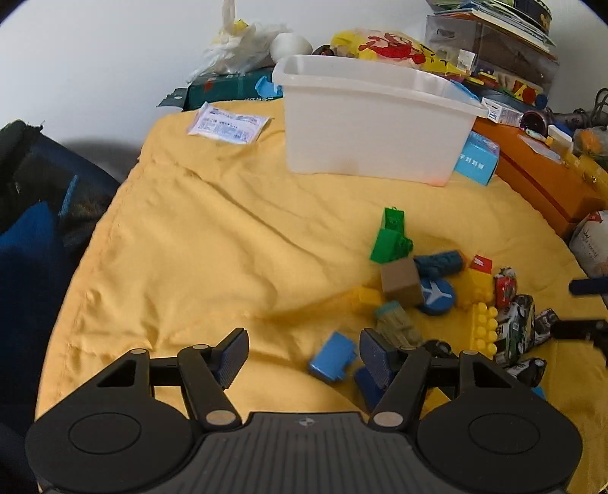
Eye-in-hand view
### Where in the image can you see a blue block?
(x=333, y=361)

### What is the distance between the camera and the spot at pixel (x=447, y=155) (meters)?
approximately 0.328 m

### What is the distance between the spot at pixel (x=168, y=132) and the yellow cloth at (x=213, y=243), measured point to point (meters)?
approximately 0.288 m

### Find the blue carton and give the pixel.
(x=477, y=160)

